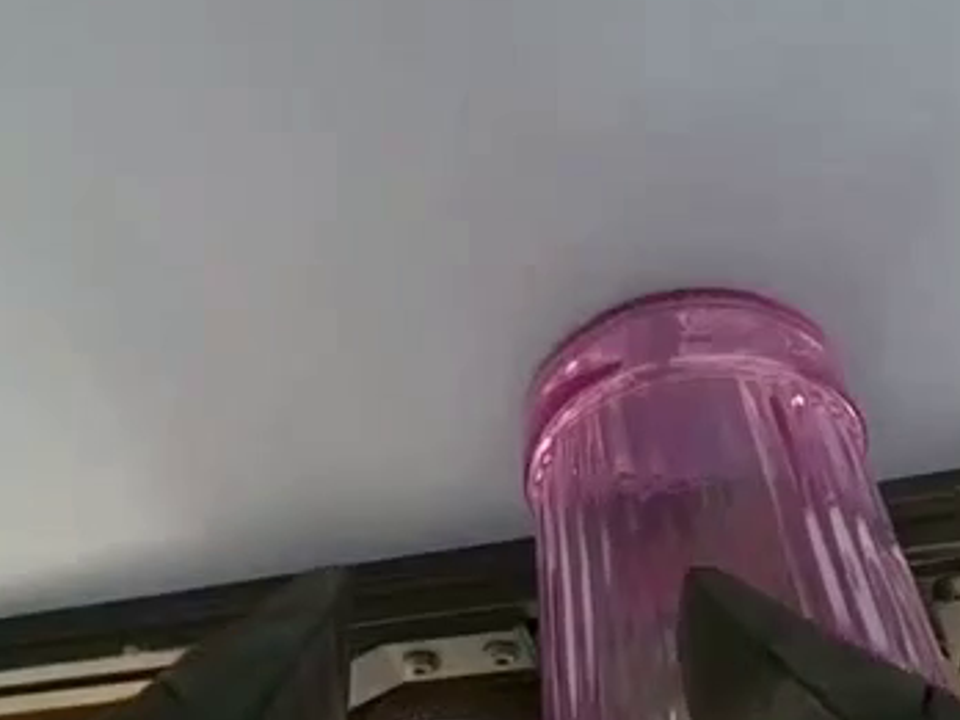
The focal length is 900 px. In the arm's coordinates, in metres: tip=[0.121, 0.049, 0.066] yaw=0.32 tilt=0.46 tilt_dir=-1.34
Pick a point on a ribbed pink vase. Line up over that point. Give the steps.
Ribbed pink vase: pixel (696, 437)
Where the gripper would land: (514, 267)
Gap right in the picture ≈ 0.031 m
Gap up in the picture ≈ -0.014 m
Picture right, in the arm's axes = (cos(yaw), sin(yaw)) = (cos(0.32), sin(0.32)) = (0.949, 0.315)
Picture up, in the arm's axes = (-sin(yaw), cos(yaw)) = (-0.315, 0.949)
Move = gap right × picture right + gap up × picture up = 0.031 × (0.949, 0.315) + (-0.014) × (-0.315, 0.949) = (0.034, -0.004) m
Goal = tip + move = (0.121, 0.049) + (0.034, -0.004) = (0.155, 0.045) m
Length of the move = √(0.034² + (-0.004)²) = 0.034 m
Lined up to begin with (within 0.02 m)? 0.034 ≥ 0.02, so no
